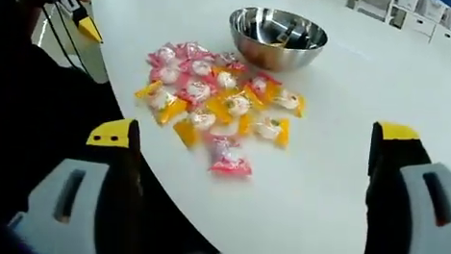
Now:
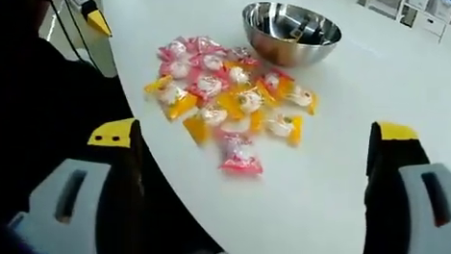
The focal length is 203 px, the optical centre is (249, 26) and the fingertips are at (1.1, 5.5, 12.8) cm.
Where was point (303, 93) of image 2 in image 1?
[290, 97]
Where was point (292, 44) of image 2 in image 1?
[279, 49]
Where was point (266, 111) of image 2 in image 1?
[254, 114]
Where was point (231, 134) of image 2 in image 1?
[220, 137]
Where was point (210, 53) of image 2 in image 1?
[198, 59]
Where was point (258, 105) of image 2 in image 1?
[246, 109]
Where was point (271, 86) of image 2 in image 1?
[259, 90]
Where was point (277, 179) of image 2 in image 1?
[266, 180]
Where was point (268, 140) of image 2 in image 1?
[256, 143]
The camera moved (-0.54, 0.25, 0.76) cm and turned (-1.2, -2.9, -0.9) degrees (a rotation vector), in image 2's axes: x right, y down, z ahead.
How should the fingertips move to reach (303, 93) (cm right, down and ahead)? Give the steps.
In image 1: (290, 97)
Lens distortion: small
Without the rotation = (290, 97) rotated by (1.2, 2.9, 0.9) degrees = (299, 94)
Shift in x = 299 − 303 = -4 px, too small to triangulate
Depth ≈ 30.1 cm
Right of the camera ≈ 8.5 cm
Down from the camera ≈ 10.6 cm
From the fingertips = (right, down, depth) − fingertips = (8.5, 10.6, 30.1) − (1.1, 5.5, 12.8) = (7.4, 5.1, 17.3) cm
Between the fingers? no
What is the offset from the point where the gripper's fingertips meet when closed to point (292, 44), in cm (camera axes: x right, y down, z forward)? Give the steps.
In image 1: (279, 49)
Lens distortion: small
Without the rotation = (279, 49) rotated by (1.2, 2.9, 0.9) degrees = (289, 45)
Shift in x = 289 − 292 = -3 px, too small to triangulate
Depth ≈ 30.5 cm
Right of the camera ≈ 6.6 cm
Down from the camera ≈ 2.8 cm
From the fingertips = (right, down, depth) − fingertips = (6.6, 2.8, 30.5) − (1.1, 5.5, 12.8) = (5.5, -2.7, 17.7) cm
Between the fingers? no
